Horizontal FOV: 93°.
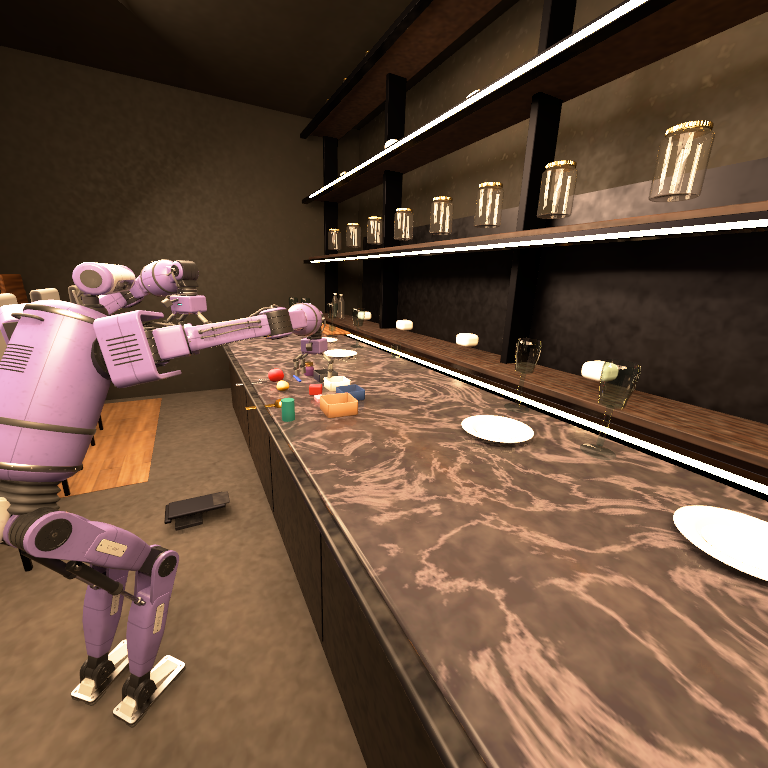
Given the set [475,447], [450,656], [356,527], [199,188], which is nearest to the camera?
[450,656]

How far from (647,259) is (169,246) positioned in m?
4.382

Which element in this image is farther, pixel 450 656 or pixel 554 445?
pixel 554 445

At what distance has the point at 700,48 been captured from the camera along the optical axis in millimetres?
1643

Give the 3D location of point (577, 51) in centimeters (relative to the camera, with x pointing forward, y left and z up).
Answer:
(139.6, -74.1, 127.3)

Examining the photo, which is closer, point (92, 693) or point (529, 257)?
point (92, 693)

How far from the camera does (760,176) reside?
1.265 meters

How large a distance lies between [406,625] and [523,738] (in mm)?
187

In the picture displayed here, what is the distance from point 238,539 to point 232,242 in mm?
3539

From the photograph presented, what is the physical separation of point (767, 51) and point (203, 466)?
374.5cm

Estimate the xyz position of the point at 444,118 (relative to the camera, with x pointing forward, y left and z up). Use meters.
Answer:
(2.019, -0.335, 1.470)

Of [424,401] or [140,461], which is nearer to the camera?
[424,401]

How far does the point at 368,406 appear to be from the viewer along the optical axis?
1484mm

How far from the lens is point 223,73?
3426 millimetres

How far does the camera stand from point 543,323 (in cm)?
209.9

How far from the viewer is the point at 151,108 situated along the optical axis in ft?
12.005

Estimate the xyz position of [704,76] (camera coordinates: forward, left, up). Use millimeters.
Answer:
(1641, -1442, 1383)

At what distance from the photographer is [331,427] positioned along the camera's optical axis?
126.4 centimetres

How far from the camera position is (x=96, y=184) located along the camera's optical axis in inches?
142.30

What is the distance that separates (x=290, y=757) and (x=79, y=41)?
4.937m

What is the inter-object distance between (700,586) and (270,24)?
396.2 centimetres

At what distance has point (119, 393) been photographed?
4.158m

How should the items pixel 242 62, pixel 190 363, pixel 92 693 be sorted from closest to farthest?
1. pixel 92 693
2. pixel 242 62
3. pixel 190 363
